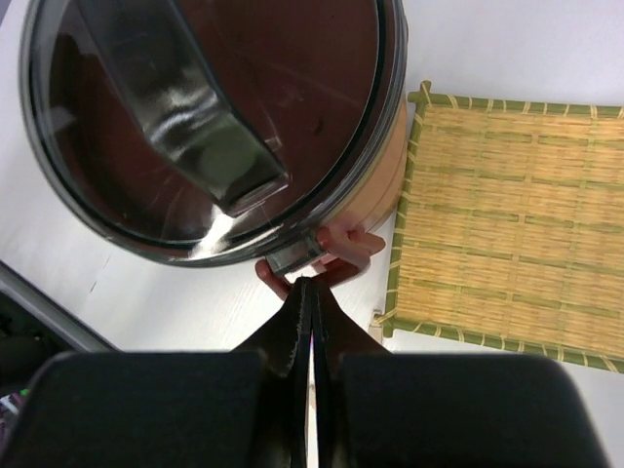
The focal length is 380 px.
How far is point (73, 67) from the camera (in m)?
0.147
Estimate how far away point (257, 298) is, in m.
0.386
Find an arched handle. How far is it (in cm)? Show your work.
Position in the image: (157, 67)
Endpoints: (136, 122), (212, 73)
Size in pixels = √((212 - 136)² + (122 - 73)²) = 90 px
Physical size ≈ 2.3 cm
Depth = focal length · physical size / size in pixels = 380 · 2.3 / 90 = 9.7 cm
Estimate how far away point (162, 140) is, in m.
0.098
